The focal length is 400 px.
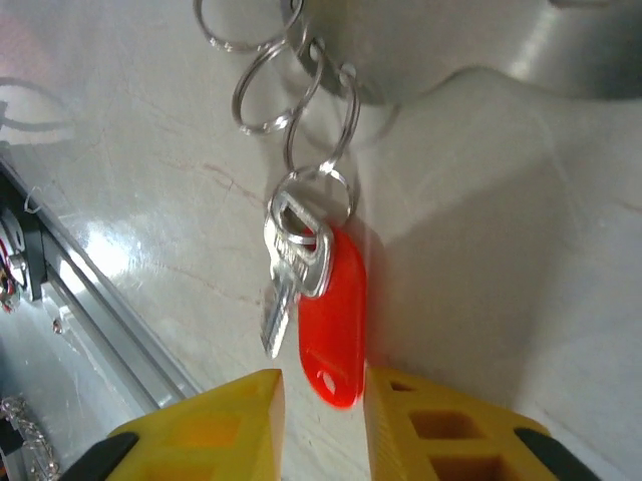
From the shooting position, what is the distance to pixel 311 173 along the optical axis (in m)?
0.090

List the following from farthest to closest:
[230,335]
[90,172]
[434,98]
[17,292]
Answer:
[17,292], [90,172], [230,335], [434,98]

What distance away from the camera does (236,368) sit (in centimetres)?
13.6

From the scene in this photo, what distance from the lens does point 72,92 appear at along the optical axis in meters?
0.159

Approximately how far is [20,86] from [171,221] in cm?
13.4

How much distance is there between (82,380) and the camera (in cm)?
27.3

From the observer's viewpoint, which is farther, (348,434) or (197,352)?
(197,352)

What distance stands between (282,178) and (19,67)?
178 mm

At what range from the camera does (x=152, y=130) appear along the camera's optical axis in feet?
0.418

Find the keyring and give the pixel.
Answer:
[347,299]

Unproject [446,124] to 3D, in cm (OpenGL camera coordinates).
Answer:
(2.2, 2.0, -6.7)

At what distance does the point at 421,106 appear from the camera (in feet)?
0.228

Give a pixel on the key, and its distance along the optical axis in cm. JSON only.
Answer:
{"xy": [293, 266], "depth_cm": 9.9}

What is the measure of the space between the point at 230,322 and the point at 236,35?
84 millimetres

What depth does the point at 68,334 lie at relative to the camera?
10.37 inches

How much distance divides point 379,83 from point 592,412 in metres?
0.068

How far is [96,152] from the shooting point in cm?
16.0

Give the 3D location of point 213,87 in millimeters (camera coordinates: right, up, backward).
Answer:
(-27, 41, -103)

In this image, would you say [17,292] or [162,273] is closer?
[162,273]
